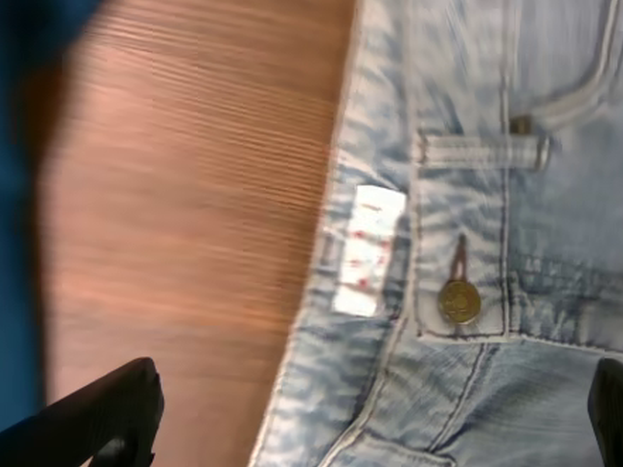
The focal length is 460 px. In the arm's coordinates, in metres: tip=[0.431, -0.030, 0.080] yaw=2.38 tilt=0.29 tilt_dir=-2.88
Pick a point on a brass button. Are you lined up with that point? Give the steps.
Brass button: at (458, 296)
Spot straight below the gripper: (342, 254)
Error right in the image ≈ 0.050 m
Error up in the image ≈ -0.020 m
Image right, in the arm's axes = (cos(yaw), sin(yaw)) = (cos(2.38), sin(2.38)) = (-0.724, 0.690)
Image up, in the arm's axes = (-sin(yaw), cos(yaw)) = (-0.690, -0.724)
Move = error right × image right + error up × image up = 0.050 × (-0.724, 0.690) + (-0.020) × (-0.690, -0.724) = (-0.022, 0.049) m
Target = tip + move = (0.431, -0.030) + (-0.022, 0.049) = (0.409, 0.019) m
Length of the move = √((-0.022)² + 0.049²) = 0.054 m
Lined up (within 0.02 m)? 0.054 ≥ 0.02, so no
